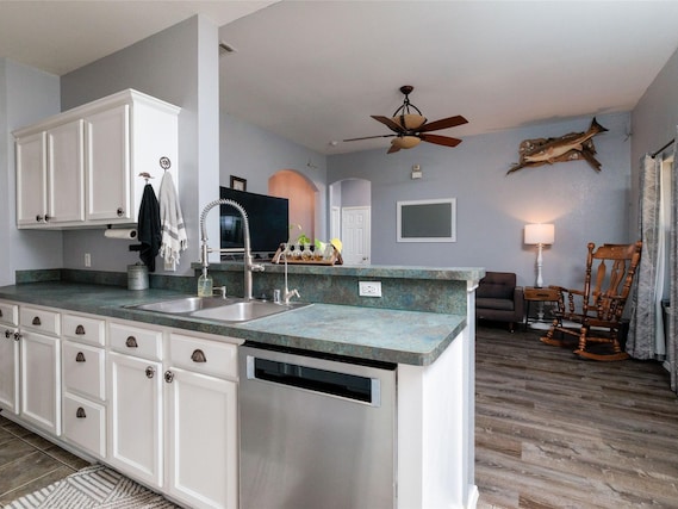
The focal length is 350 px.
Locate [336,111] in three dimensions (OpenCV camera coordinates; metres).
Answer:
(-0.03, -1.83, 4.49)

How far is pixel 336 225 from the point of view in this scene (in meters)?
6.90

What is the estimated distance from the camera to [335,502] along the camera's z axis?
110 cm

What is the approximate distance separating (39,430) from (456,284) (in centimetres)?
264

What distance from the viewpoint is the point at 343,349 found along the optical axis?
3.54 feet

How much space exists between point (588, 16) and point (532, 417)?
2.97 meters

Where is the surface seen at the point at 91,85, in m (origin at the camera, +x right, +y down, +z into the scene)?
(-2.00, -1.36, 2.85)

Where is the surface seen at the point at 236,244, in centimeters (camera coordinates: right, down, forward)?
(-100, -9, 344)

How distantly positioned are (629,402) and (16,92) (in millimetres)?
5349

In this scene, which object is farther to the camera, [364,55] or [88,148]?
[364,55]

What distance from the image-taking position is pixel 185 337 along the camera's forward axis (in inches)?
57.0

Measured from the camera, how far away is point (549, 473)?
182cm

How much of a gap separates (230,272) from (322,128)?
11.9 ft

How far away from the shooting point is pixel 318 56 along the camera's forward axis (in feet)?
10.4

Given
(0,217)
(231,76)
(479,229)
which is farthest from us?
(479,229)

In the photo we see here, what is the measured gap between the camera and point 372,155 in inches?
247

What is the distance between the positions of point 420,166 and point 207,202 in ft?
14.1

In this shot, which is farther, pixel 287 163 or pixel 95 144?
pixel 287 163

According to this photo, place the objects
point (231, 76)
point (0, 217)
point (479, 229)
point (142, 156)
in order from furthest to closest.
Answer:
point (479, 229), point (231, 76), point (0, 217), point (142, 156)

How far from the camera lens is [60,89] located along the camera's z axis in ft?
10.0

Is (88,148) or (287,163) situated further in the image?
(287,163)

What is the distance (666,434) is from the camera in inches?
85.8

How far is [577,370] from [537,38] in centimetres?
298
